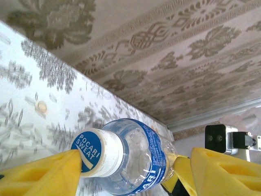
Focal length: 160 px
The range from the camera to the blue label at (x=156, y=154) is 12.7 cm.
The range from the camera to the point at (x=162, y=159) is 13.3 cm.
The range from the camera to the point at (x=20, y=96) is 10.4 cm.
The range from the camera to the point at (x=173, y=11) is 15.4 cm.
